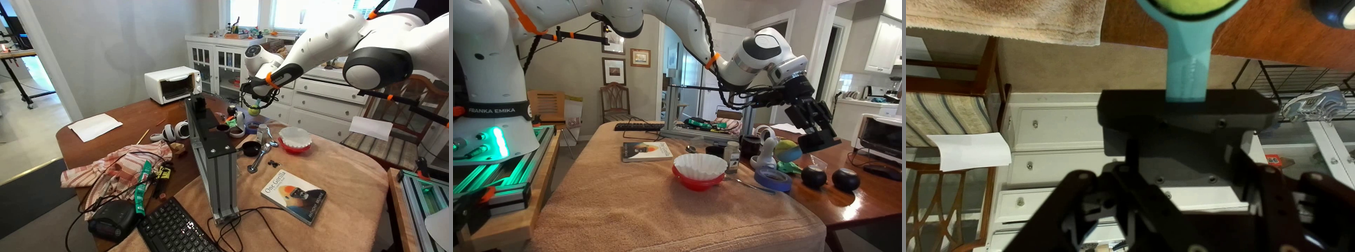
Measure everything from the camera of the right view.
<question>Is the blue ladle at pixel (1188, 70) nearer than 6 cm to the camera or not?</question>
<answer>No.</answer>
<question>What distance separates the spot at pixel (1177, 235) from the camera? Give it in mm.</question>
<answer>74 mm.</answer>
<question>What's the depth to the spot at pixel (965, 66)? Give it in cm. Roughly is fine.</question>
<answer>112 cm.</answer>
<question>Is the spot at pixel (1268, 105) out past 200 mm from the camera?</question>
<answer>No.</answer>
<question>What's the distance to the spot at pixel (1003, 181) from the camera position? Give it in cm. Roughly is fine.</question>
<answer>124 cm.</answer>
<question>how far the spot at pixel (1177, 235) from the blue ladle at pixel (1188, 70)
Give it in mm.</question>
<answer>87 mm.</answer>
